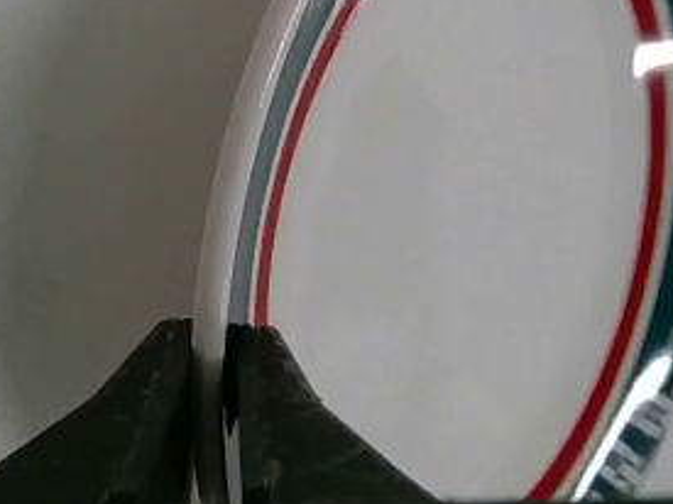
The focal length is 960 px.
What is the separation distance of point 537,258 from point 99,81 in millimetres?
127

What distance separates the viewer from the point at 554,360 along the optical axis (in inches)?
9.89

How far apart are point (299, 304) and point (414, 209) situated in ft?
0.119

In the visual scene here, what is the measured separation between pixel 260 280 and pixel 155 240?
0.063 feet

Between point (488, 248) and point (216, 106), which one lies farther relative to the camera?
point (488, 248)

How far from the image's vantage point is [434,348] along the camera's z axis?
215 mm

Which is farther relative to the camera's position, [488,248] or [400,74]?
[488,248]

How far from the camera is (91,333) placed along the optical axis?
154 mm

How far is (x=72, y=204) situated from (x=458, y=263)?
0.318 ft

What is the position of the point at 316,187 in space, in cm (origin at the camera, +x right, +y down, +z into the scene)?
(-0.4, -1.2, 17.5)

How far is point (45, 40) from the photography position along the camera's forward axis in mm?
138

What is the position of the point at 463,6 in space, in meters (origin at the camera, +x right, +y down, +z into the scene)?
(0.025, -0.049, 0.194)

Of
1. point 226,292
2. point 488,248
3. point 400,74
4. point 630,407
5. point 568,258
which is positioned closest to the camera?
point 226,292

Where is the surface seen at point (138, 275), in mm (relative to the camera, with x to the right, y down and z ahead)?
(-33, 4, 159)

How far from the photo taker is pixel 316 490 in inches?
3.23

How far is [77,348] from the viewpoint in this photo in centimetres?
15.3

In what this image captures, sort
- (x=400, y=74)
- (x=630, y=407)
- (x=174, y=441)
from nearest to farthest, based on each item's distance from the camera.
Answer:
1. (x=174, y=441)
2. (x=400, y=74)
3. (x=630, y=407)

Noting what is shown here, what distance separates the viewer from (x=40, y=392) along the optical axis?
15.0 cm

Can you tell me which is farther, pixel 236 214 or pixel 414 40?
pixel 414 40

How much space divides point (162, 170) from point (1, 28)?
0.036 metres

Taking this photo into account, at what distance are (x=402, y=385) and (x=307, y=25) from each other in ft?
0.287

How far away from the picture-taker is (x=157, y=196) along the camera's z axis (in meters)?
0.158

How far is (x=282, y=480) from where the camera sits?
8.4 cm
